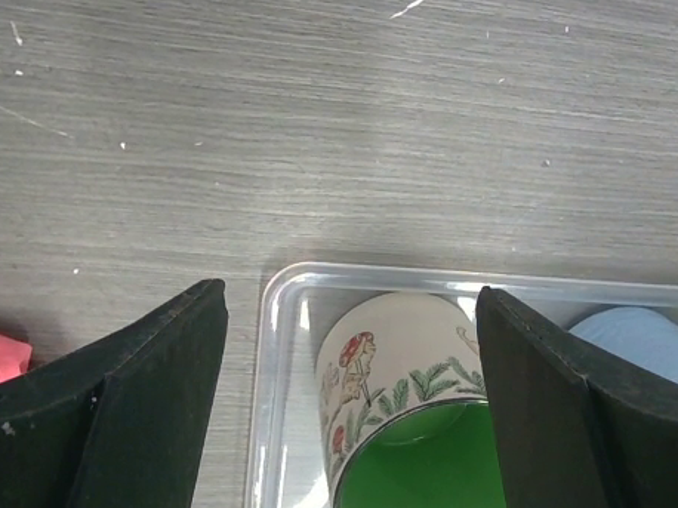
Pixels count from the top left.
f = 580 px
finger-to-green-inside cup at (425,492) gap: 202 mm
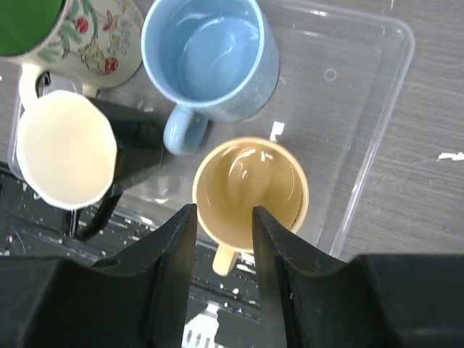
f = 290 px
finger-to-light blue cup at (211,54) gap: 188 mm
